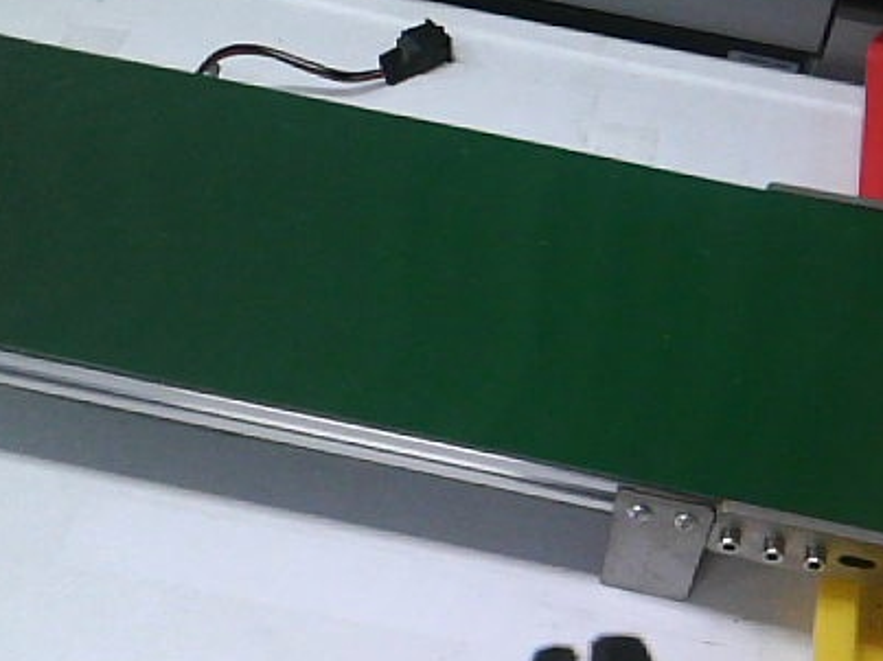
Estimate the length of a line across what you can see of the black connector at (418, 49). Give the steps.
Actual size: about 4.1 cm
Edges: (380, 69), (448, 35)
Size in pixels = sqrt((448 - 380)^2 + (69 - 35)^2) = 76 px
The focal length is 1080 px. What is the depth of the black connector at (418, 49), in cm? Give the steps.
Distance = focal length * actual size / size in pixels = 1080 * 4.1 / 76 = 58.3 cm
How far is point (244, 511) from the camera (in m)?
0.415
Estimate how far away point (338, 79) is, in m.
0.551
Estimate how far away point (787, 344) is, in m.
0.391
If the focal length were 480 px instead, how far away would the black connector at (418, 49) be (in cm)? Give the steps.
Distance = focal length * actual size / size in pixels = 480 * 4.1 / 76 = 25.9 cm
